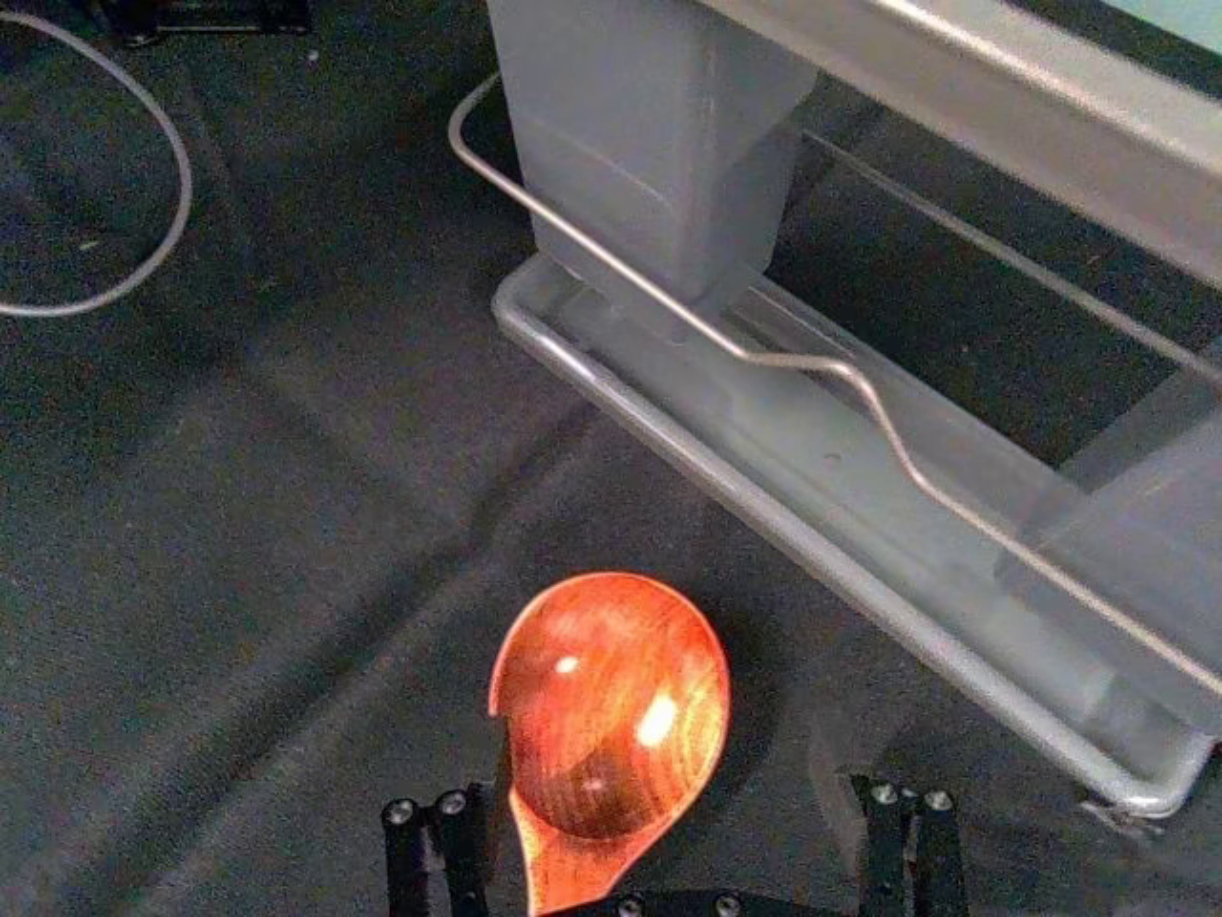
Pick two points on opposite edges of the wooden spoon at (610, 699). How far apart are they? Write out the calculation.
Actual span ≈ 7.0 cm
Edges: (585, 575), (641, 854)
Span in the image = √((641 - 585)² + (854 - 575)²) = 285 px
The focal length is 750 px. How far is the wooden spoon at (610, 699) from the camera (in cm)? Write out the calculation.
Distance from the camera = focal length · actual span / span in the image = 750 · 7.0 / 285 = 18.4 cm
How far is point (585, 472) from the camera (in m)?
0.24
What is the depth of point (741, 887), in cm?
20.0
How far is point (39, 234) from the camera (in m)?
0.28
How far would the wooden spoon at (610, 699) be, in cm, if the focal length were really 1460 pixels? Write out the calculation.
Distance from the camera = focal length · actual span / span in the image = 1460 · 7.0 / 285 = 35.9 cm
